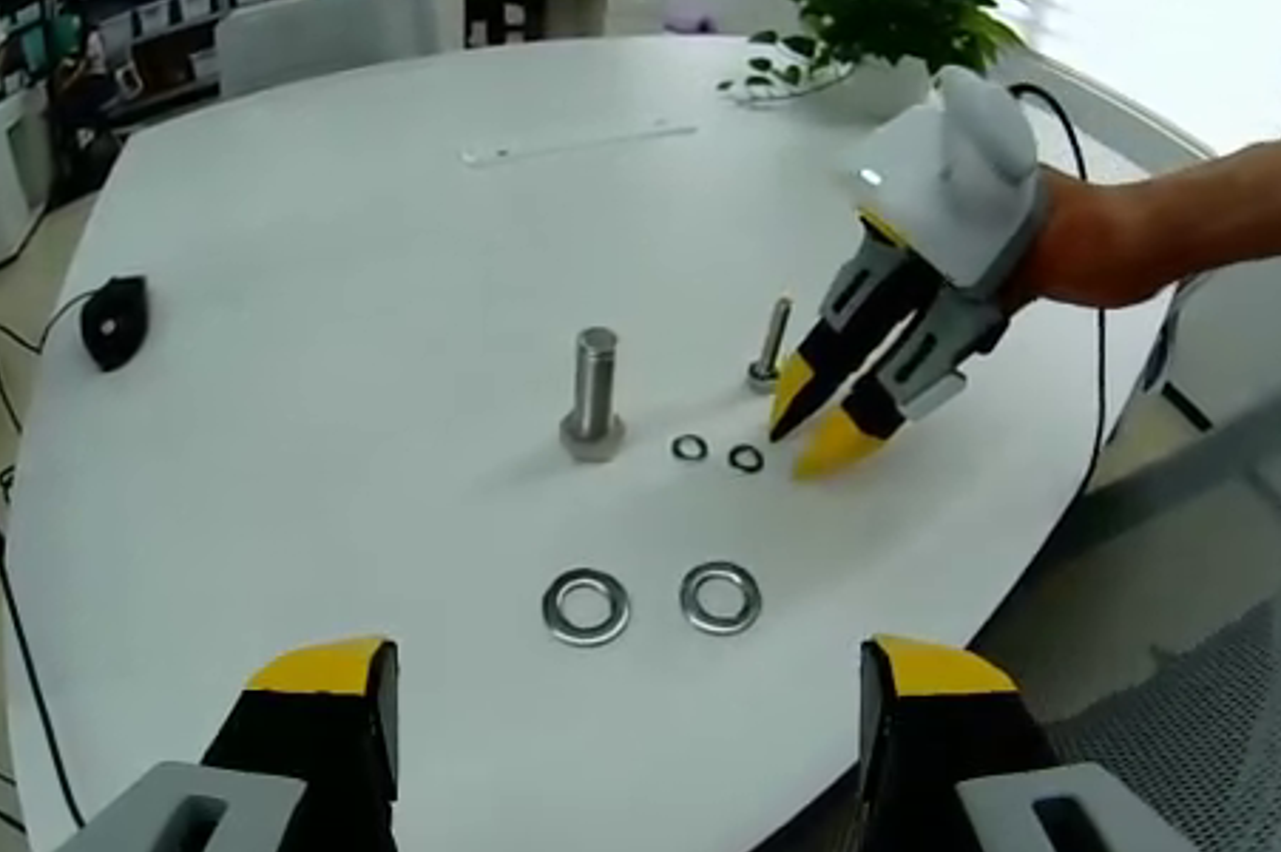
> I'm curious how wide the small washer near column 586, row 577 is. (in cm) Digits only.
4
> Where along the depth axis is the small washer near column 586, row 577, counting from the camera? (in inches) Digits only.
10
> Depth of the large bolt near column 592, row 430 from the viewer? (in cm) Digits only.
30
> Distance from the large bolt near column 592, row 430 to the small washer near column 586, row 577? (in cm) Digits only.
8
